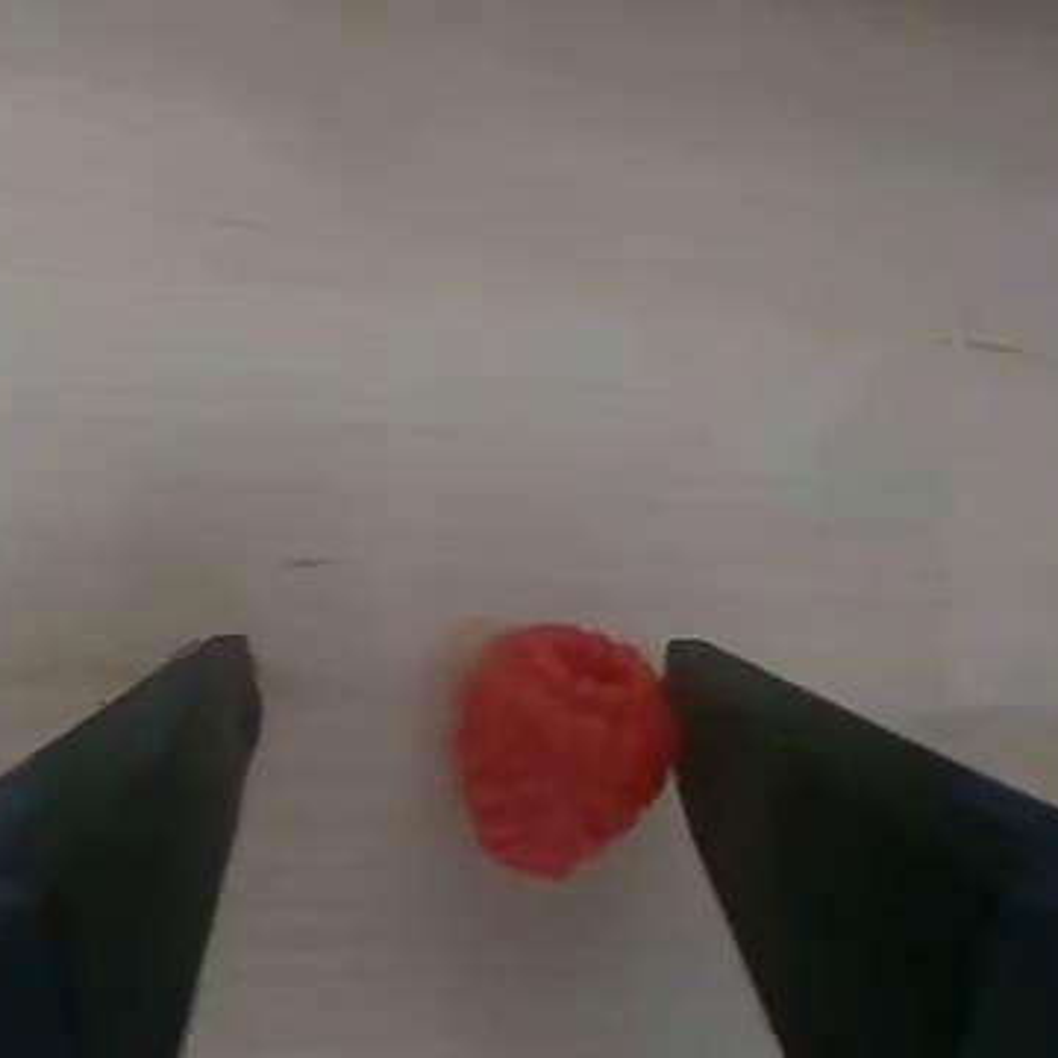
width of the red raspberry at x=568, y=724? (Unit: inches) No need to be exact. Approximately 1 in.
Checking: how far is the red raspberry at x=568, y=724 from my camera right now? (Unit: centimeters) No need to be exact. Approximately 10 cm.
